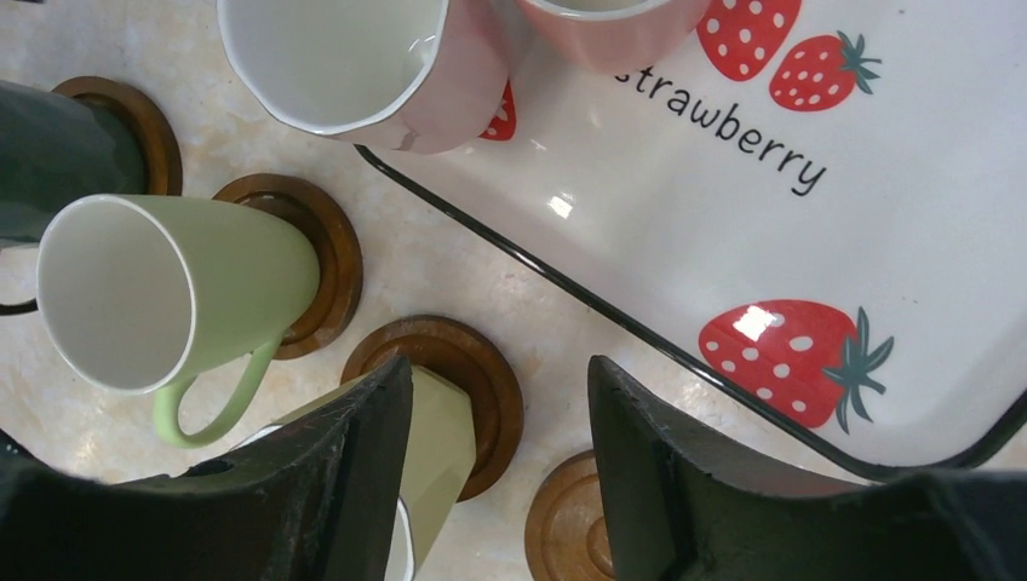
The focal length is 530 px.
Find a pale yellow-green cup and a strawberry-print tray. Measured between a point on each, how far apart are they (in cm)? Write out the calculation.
Pale yellow-green cup: at (141, 257), depth ≈ 24.4 cm
Strawberry-print tray: at (761, 190), depth ≈ 24.6 cm
Difference in the image plane ≈ 29.4 cm
Depth difference = 24.6 − 24.4 = 0.2 cm
Total distance = √(difference in the image plane² + depth difference²) = √(29.4² + 0.2²) = 29.4 cm
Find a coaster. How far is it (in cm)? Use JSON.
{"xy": [276, 194], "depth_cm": 29.8}
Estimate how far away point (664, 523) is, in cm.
7.7
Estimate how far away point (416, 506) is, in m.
0.187
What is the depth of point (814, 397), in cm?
25.0
